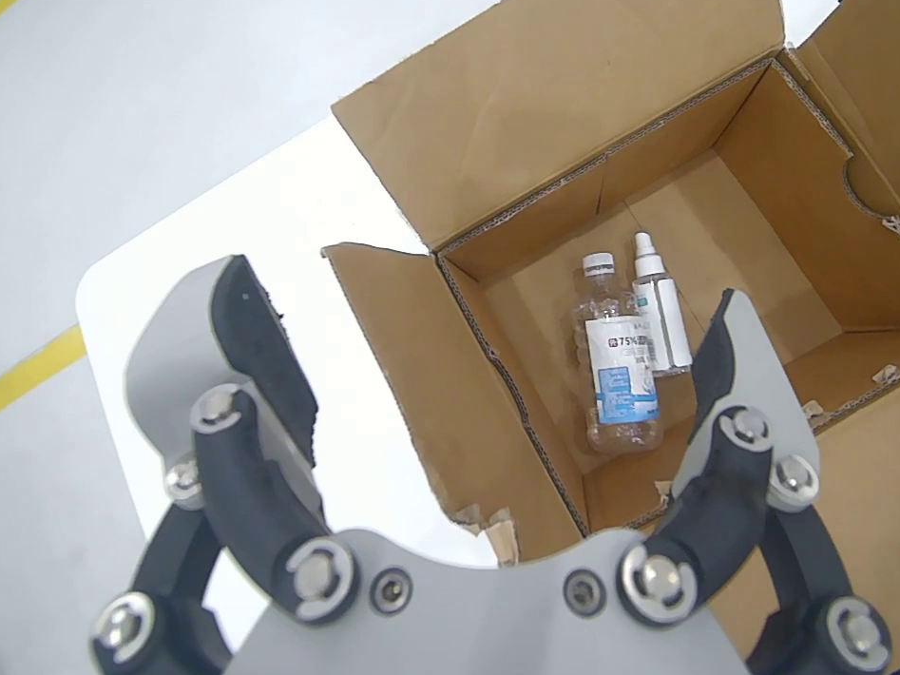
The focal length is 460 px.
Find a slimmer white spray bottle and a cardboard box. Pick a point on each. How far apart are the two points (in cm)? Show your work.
Slimmer white spray bottle: pixel (654, 286), depth ≈ 42.9 cm
Cardboard box: pixel (899, 182), depth ≈ 28.7 cm
Offset in the image plane ≈ 13.8 cm
Depth offset = 42.9 − 28.7 = 14.2 cm
Straight-line distance = √(offset in the image plane² + depth offset²) = √(13.8² + 14.2²) = 19.8 cm
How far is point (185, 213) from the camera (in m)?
0.568
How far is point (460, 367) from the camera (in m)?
0.281
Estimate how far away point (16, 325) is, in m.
1.316
